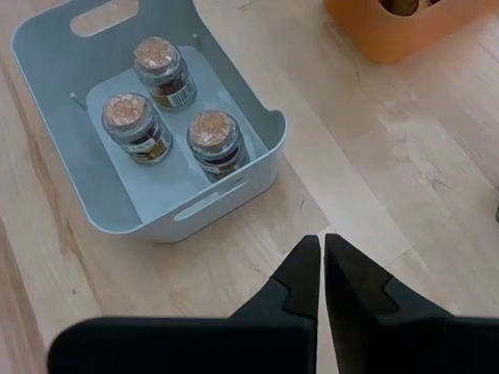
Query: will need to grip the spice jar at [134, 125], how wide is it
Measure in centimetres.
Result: 3.7
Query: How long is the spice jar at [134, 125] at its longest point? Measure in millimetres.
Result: 62
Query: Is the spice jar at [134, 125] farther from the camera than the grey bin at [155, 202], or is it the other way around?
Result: grey bin
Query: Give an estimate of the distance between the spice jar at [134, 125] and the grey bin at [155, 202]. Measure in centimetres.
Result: 6.9
